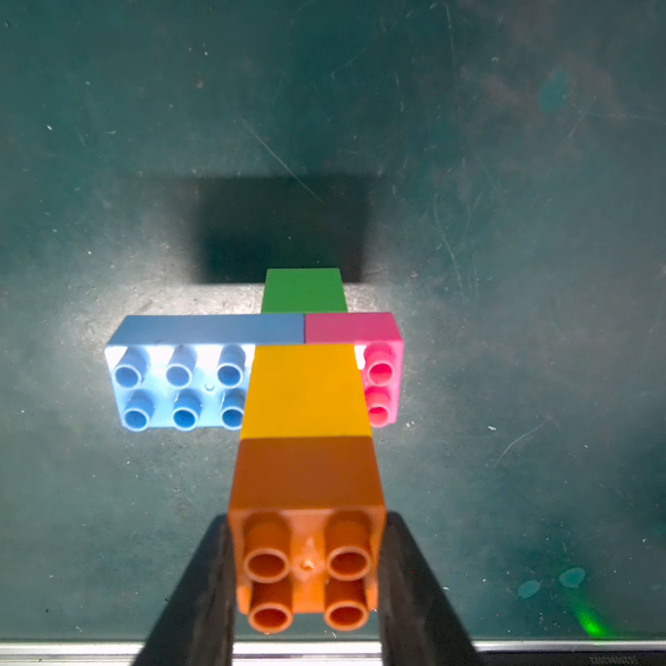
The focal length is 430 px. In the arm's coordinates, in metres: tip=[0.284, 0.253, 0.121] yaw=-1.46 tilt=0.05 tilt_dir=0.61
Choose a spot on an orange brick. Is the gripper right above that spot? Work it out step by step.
Orange brick: pixel (305, 518)
Spot straight below the gripper: (295, 543)
Error right in the picture ≈ 0.003 m
Error up in the picture ≈ 0.015 m
Picture right, in the arm's axes = (cos(yaw), sin(yaw)) = (cos(-1.46), sin(-1.46)) = (0.111, -0.994)
Picture up, in the arm's axes = (-sin(yaw), cos(yaw)) = (0.994, 0.111)
Move = error right * picture right + error up * picture up = 0.003 * (0.111, -0.994) + 0.015 * (0.994, 0.111) = (0.015, -0.001) m
Goal = tip + move = (0.284, 0.253) + (0.015, -0.001) = (0.299, 0.252) m
Length of the move = sqrt(0.015^2 + (-0.001)^2) = 0.015 m
Lined up (within 0.02 m)? 0.015 < 0.02, so yes
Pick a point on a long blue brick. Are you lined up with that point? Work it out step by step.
Long blue brick: pixel (178, 379)
Spot straight below the gripper: (295, 543)
Error right in the picture ≈ -0.039 m
Error up in the picture ≈ 0.006 m
Picture right, in the arm's axes = (cos(yaw), sin(yaw)) = (cos(-1.46), sin(-1.46)) = (0.111, -0.994)
Picture up, in the arm's axes = (-sin(yaw), cos(yaw)) = (0.994, 0.111)
Move = error right * picture right + error up * picture up = -0.039 * (0.111, -0.994) + 0.006 * (0.994, 0.111) = (0.002, 0.039) m
Goal = tip + move = (0.284, 0.253) + (0.002, 0.039) = (0.286, 0.292) m
Length of the move = sqrt(0.002^2 + 0.039^2) = 0.039 m
Lined up (within 0.02 m)? 0.039 >= 0.02, so no
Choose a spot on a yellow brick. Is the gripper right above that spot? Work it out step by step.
Yellow brick: pixel (305, 388)
Spot straight below the gripper: (295, 543)
Error right in the picture ≈ 0.002 m
Error up in the picture ≈ 0.018 m
Picture right, in the arm's axes = (cos(yaw), sin(yaw)) = (cos(-1.46), sin(-1.46)) = (0.111, -0.994)
Picture up, in the arm's axes = (-sin(yaw), cos(yaw)) = (0.994, 0.111)
Move = error right * picture right + error up * picture up = 0.002 * (0.111, -0.994) + 0.018 * (0.994, 0.111) = (0.018, 0.000) m
Goal = tip + move = (0.284, 0.253) + (0.018, 0.000) = (0.302, 0.253) m
Length of the move = sqrt(0.018^2 + 0.000^2) = 0.018 m
Lined up (within 0.02 m)? 0.018 < 0.02, so yes
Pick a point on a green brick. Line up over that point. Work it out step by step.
Green brick: pixel (304, 290)
Spot straight below the gripper: (295, 543)
Error right in the picture ≈ 0.001 m
Error up in the picture ≈ 0.020 m
Picture right, in the arm's axes = (cos(yaw), sin(yaw)) = (cos(-1.46), sin(-1.46)) = (0.111, -0.994)
Picture up, in the arm's axes = (-sin(yaw), cos(yaw)) = (0.994, 0.111)
Move = error right * picture right + error up * picture up = 0.001 * (0.111, -0.994) + 0.020 * (0.994, 0.111) = (0.020, 0.001) m
Goal = tip + move = (0.284, 0.253) + (0.020, 0.001) = (0.304, 0.254) m
Length of the move = sqrt(0.020^2 + 0.001^2) = 0.02002 m
Lined up before moving (within 0.02 m)? 0.02002 >= 0.02, so no
